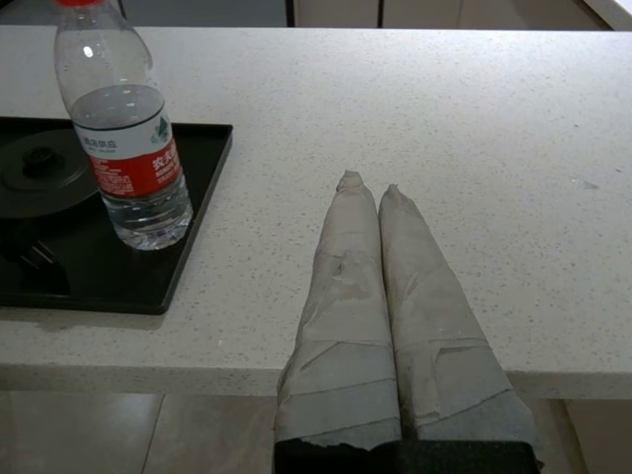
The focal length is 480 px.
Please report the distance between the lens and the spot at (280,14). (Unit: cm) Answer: 185.7
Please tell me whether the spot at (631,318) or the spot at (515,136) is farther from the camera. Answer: spot at (515,136)
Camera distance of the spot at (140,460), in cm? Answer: 107.5
